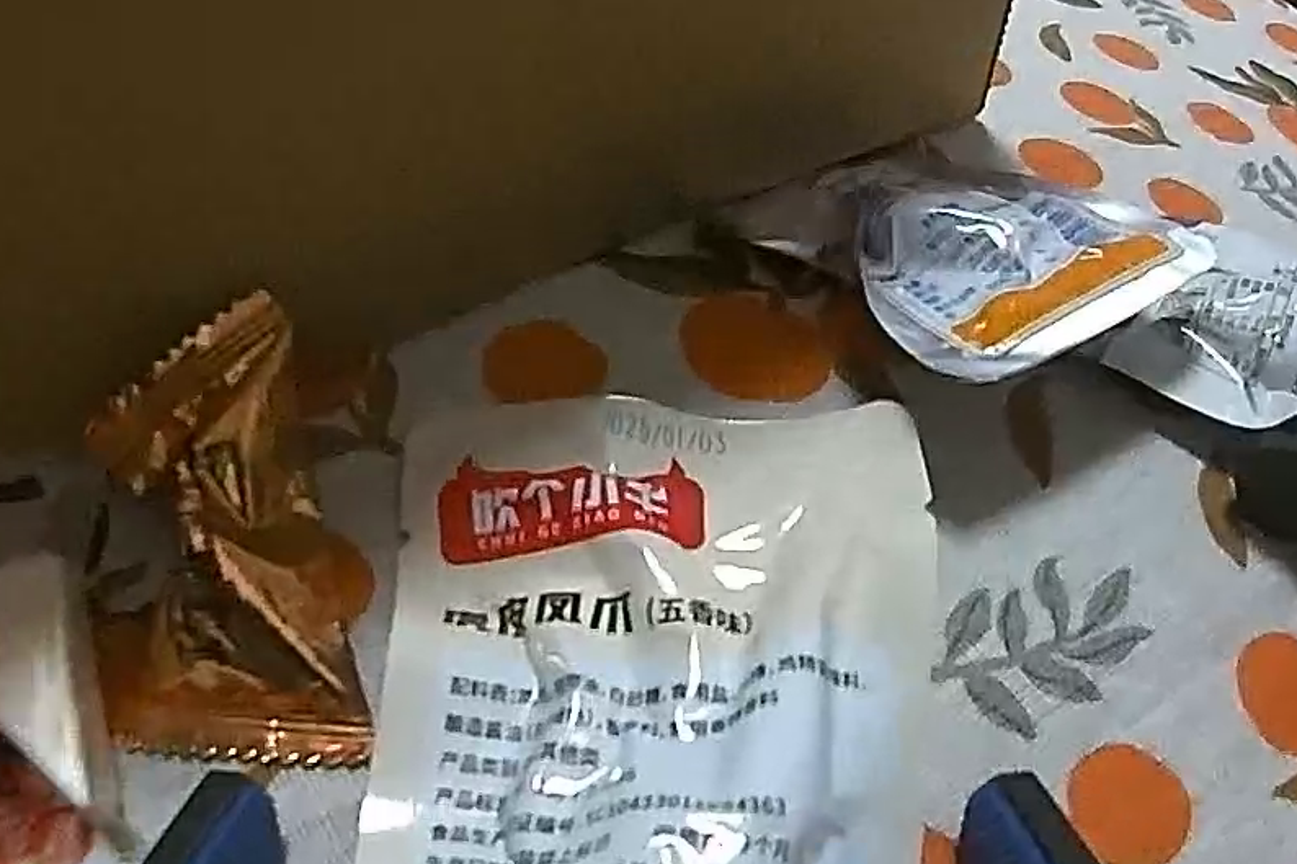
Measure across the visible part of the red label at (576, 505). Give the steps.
Physical size ≈ 3.8 cm
Edges: (438, 513), (702, 499)
Apparent size = √((702 - 438)² + (513 - 499)²) = 264 px
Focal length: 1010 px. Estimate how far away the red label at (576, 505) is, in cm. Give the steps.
Depth = focal length · physical size / apparent size = 1010 · 3.8 / 264 = 14.5 cm
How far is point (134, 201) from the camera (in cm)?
11.6
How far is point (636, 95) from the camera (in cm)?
15.4
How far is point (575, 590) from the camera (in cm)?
13.4
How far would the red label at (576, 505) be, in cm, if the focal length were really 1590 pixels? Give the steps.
Depth = focal length · physical size / apparent size = 1590 · 3.8 / 264 = 22.9 cm
